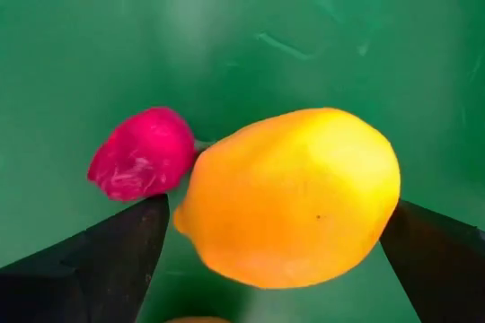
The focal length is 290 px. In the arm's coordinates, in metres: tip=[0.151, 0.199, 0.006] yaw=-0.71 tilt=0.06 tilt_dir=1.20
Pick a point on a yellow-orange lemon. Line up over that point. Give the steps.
Yellow-orange lemon: pixel (292, 197)
Going straight down, the gripper lands at: (279, 210)
Error right in the image ≈ 0.001 m
Error up in the image ≈ 0.019 m
Image right, in the arm's axes = (cos(yaw), sin(yaw)) = (cos(-0.71), sin(-0.71)) = (0.758, -0.652)
Image up, in the arm's axes = (-sin(yaw), cos(yaw)) = (0.652, 0.758)
Move = error right × image right + error up × image up = 0.001 × (0.758, -0.652) + 0.019 × (0.652, 0.758) = (0.013, 0.014) m
Target = tip + move = (0.151, 0.199) + (0.013, 0.014) = (0.164, 0.213) m
Length of the move = √(0.013² + 0.014²) = 0.019 m
Already lined up (within 0.02 m)? 0.019 < 0.02, so yes
